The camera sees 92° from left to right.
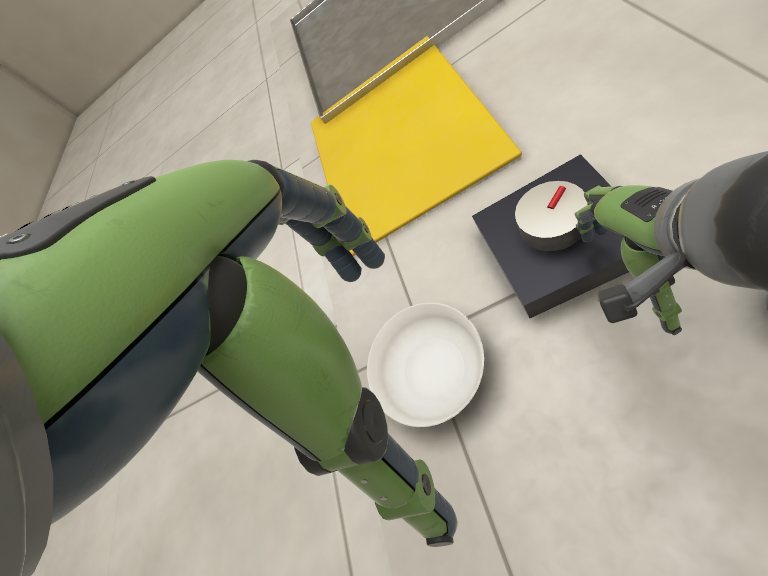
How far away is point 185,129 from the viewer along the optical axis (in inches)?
65.79

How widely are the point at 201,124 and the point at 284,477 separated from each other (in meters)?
1.517

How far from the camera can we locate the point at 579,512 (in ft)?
1.399

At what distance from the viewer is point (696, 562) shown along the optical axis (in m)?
0.368

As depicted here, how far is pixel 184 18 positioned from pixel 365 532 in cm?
322.4

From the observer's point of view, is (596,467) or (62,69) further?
(62,69)

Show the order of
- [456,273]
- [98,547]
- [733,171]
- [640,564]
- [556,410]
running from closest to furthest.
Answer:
[733,171] → [640,564] → [556,410] → [456,273] → [98,547]

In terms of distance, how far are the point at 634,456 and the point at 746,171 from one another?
36.0 cm

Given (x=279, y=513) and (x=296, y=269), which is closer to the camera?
(x=279, y=513)

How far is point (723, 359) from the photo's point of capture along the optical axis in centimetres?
42.3

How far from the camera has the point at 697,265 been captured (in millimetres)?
242

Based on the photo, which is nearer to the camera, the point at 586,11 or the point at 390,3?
the point at 586,11

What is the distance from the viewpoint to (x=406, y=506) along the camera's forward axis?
4.93 inches

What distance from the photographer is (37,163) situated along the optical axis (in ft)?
7.735

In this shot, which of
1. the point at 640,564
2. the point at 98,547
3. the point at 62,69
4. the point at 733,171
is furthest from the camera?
the point at 62,69

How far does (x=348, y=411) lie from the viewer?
0.097m

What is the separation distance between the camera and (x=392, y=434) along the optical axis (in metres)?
0.569

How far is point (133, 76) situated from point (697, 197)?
328.4cm

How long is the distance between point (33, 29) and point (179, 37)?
92.2 cm

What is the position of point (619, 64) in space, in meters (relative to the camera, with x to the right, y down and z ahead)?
(0.412, -0.391, 0.655)

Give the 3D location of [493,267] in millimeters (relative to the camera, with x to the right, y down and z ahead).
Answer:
(177, -33, 606)

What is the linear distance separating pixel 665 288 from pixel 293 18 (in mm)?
1561

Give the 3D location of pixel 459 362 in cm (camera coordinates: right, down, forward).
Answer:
(11.3, 11.1, 55.9)
